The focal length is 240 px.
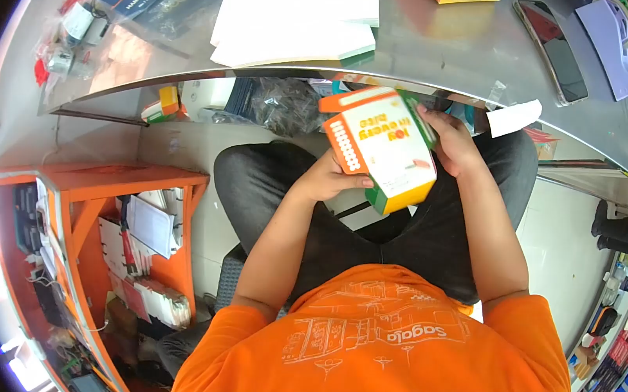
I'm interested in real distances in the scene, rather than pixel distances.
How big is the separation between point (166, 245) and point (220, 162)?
65.1 cm

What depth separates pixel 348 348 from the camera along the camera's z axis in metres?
0.235

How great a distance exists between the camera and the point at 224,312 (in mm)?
368

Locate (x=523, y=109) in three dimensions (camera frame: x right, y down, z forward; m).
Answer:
(0.213, -0.090, 0.164)

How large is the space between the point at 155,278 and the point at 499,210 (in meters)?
1.553

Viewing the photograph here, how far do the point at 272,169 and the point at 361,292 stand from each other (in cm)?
60.0

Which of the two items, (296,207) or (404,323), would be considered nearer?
(404,323)

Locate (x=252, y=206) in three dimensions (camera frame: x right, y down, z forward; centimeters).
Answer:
(-12.9, 2.2, 49.3)

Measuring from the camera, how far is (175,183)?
120.8 centimetres

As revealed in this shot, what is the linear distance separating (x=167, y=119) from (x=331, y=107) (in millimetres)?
1224

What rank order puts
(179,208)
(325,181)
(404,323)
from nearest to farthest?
(404,323) → (325,181) → (179,208)

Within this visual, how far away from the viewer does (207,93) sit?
86.0 cm

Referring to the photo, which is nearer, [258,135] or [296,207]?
[296,207]

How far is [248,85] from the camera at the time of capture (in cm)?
89.7

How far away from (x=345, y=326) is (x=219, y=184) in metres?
0.401

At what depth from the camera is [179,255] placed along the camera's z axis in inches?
41.12

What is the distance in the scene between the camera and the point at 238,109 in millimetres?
922

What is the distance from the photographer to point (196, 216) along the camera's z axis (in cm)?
113.5

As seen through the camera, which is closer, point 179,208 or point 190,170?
point 179,208

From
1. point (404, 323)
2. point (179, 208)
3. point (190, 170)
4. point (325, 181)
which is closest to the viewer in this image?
point (404, 323)

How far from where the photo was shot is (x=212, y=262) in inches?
50.21

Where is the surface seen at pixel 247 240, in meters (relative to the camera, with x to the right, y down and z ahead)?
(-0.148, 0.098, 0.512)

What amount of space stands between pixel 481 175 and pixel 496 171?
8.9cm
